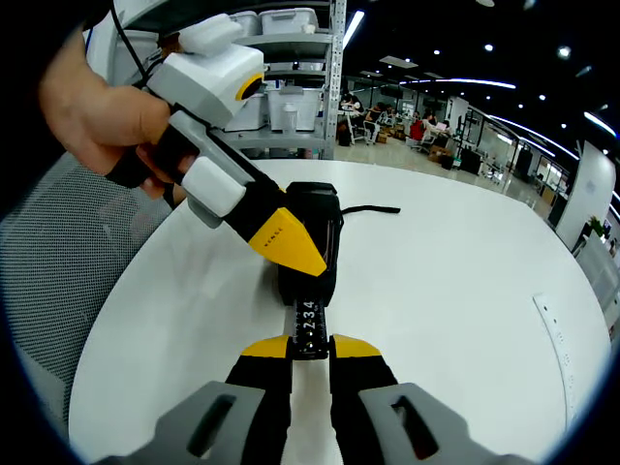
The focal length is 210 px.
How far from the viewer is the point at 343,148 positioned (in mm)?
3529

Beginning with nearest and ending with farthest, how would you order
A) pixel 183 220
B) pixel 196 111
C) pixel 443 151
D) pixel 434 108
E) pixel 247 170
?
pixel 196 111
pixel 247 170
pixel 183 220
pixel 443 151
pixel 434 108

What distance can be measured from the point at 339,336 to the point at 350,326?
2.36 inches

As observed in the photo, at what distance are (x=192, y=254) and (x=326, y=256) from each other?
16.4cm

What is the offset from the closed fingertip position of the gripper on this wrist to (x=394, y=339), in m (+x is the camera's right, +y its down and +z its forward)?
(0.062, 0.021, 0.020)

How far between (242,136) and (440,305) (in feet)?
3.65

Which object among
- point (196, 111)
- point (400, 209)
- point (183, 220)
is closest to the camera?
point (196, 111)

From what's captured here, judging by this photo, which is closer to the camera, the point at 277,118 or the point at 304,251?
the point at 304,251

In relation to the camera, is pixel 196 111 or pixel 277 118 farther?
pixel 277 118

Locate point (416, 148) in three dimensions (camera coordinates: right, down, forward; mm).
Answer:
(2484, -2212, 4206)

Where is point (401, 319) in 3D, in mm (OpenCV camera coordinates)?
(78, 71, 161)

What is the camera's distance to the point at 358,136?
3.85m

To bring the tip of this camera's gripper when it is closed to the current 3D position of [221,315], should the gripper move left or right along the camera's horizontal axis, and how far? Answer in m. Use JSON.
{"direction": "left", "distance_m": 0.083}

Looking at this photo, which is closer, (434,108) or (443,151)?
(443,151)

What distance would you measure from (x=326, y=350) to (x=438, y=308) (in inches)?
5.01

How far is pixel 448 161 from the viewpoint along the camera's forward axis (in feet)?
11.00

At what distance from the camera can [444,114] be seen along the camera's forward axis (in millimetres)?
4240

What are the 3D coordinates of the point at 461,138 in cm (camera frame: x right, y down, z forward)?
(342.8, -235.8, 341.5)

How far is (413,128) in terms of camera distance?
12.949 ft

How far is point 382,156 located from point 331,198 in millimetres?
3721

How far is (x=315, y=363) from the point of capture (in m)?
0.13

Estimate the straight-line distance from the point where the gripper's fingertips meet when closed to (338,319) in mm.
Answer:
39

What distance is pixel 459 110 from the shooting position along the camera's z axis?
12.606 ft

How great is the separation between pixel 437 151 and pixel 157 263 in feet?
15.40

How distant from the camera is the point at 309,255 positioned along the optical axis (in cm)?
13.0

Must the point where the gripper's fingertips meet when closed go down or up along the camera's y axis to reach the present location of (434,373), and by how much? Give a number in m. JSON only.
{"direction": "down", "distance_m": 0.046}

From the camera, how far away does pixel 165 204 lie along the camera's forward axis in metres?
0.28
